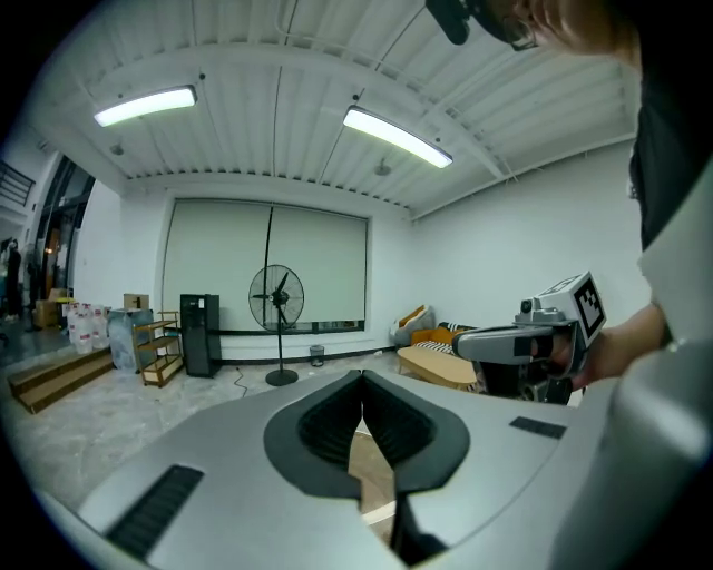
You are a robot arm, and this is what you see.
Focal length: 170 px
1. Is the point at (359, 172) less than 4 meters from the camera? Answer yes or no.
Yes
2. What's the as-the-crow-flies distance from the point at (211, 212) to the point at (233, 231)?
548 millimeters
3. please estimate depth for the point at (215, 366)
1747 millimeters
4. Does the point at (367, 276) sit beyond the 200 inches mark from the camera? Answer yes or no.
No
